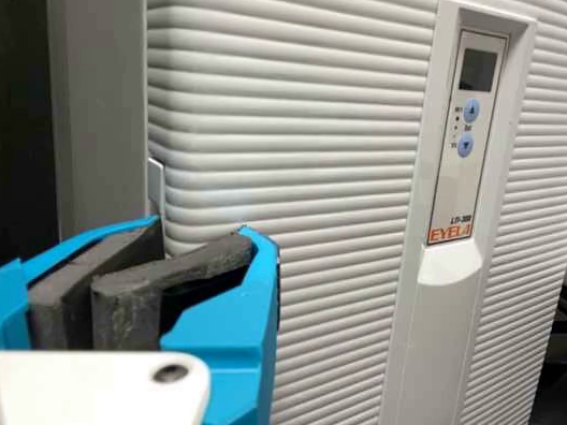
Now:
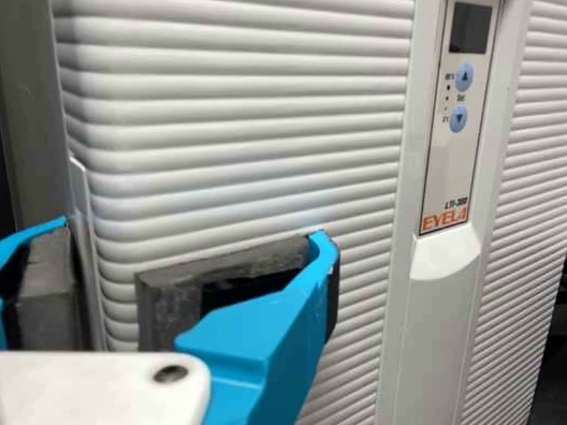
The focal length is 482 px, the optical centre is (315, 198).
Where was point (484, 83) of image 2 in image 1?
[489, 116]
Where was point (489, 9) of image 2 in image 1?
[494, 54]
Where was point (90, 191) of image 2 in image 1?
[166, 185]
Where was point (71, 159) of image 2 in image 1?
[149, 159]
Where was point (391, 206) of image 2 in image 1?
[404, 216]
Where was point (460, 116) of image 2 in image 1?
[466, 143]
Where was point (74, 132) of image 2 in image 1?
[156, 138]
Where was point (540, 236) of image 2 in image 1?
[539, 258]
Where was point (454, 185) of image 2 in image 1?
[460, 203]
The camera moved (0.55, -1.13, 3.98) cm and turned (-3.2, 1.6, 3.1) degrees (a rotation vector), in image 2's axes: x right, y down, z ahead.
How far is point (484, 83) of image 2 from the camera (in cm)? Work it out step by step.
Same point in image 1: (489, 116)
Lens distortion: small
With the camera's turn undone = (489, 116) rotated by (3.2, -1.6, -3.1) degrees = (470, 80)
Shift in x = 470 − 484 = -14 px
Pixels from centre = 470 − 315 = 155 px
Depth = (focal length × move right − pixels from centre × move ahead) / shift = (482 × 0.55 − 155 × 3.98) / (-14) = (265.1 − 616.9) / (-14) = -351.8 / (-14) = 25.1 cm
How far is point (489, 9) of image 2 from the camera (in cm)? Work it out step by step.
Same point in image 1: (494, 54)
Lens distortion: small
With the camera's turn undone = (494, 54) rotated by (3.2, -1.6, -3.1) degrees = (473, 16)
Shift in x = 473 − 489 = -16 px
Pixels from centre = 473 − 315 = 158 px
Depth = (focal length × move right − pixels from centre × move ahead) / shift = (482 × 0.55 − 158 × 3.98) / (-16) = (265.1 − 628.84) / (-16) = -363.74 / (-16) = 22.7 cm
